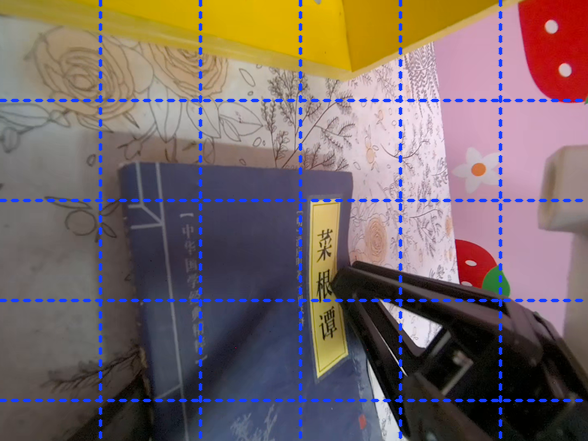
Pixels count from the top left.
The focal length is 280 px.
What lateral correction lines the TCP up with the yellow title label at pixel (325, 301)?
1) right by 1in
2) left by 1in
1
